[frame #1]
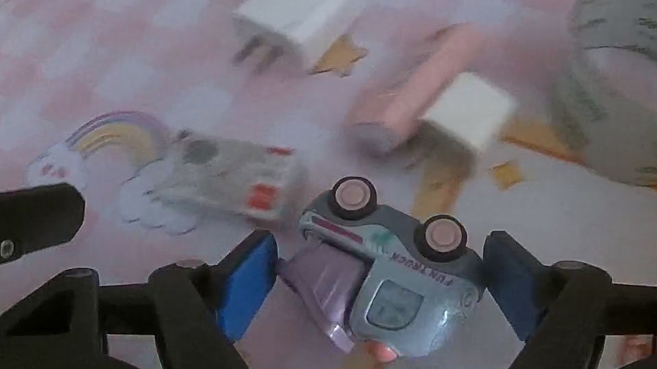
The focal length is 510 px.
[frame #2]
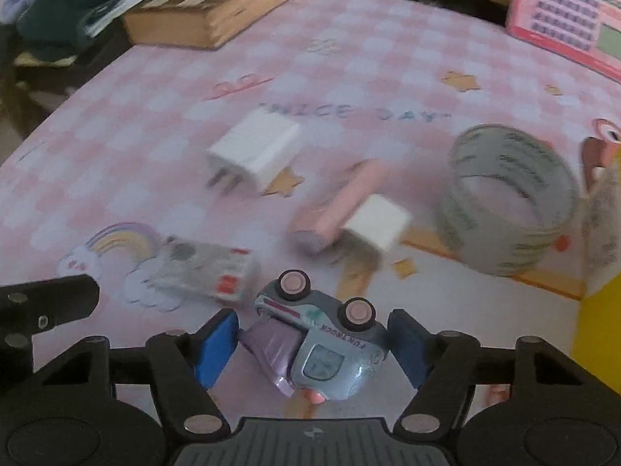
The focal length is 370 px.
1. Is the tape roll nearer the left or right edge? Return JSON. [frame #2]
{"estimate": "right"}
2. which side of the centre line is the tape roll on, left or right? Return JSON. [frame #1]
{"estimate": "right"}
